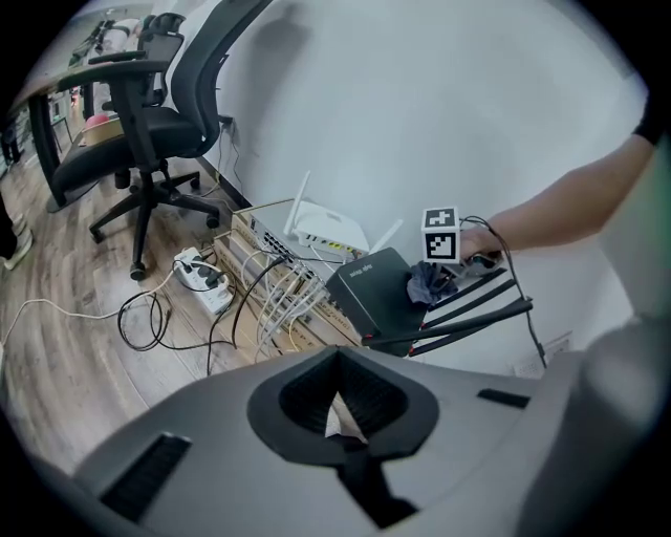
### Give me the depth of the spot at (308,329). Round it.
around 38 centimeters

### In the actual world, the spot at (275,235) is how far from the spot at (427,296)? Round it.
around 35 centimeters

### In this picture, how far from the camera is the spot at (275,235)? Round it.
around 30 centimeters

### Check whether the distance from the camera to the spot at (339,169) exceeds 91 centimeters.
no

